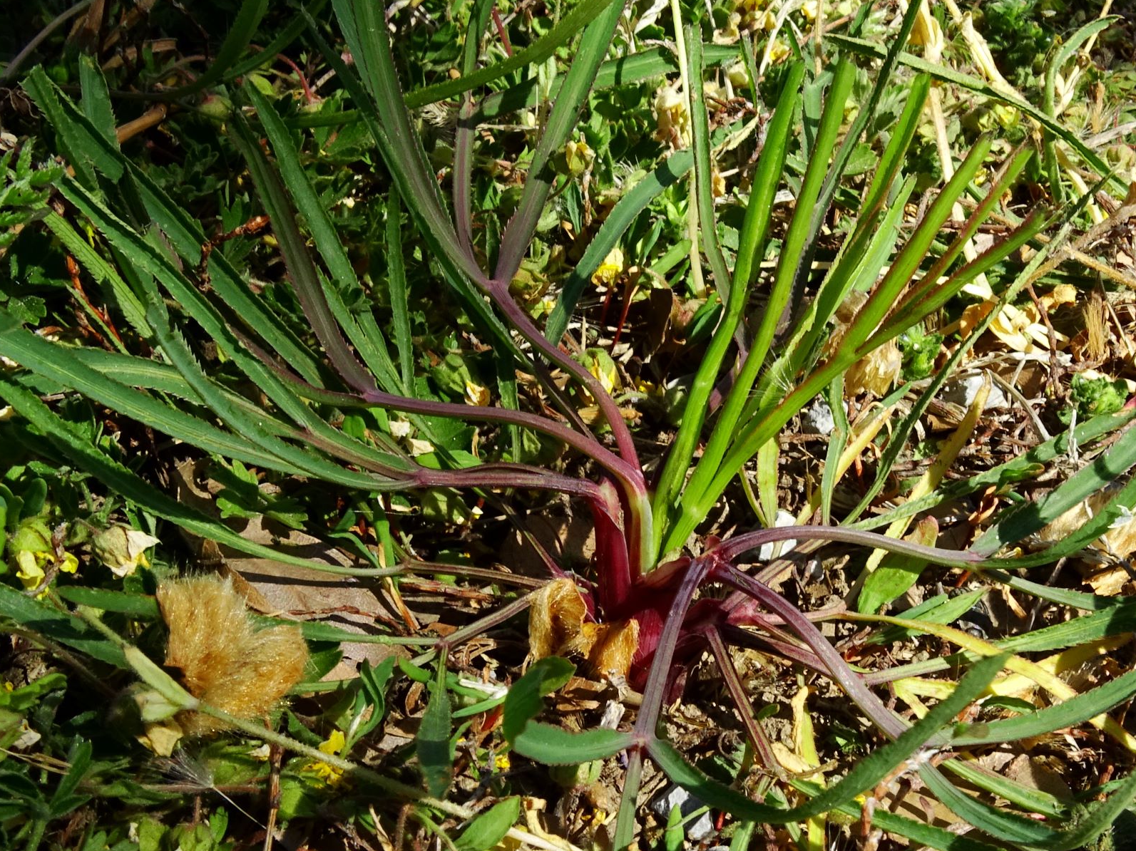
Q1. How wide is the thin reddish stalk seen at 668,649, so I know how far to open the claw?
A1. Approx. 0.3 cm.

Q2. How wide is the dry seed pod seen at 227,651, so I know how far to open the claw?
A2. Approx. 1.7 cm.

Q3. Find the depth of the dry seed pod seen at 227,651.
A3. Approx. 18.1 cm.

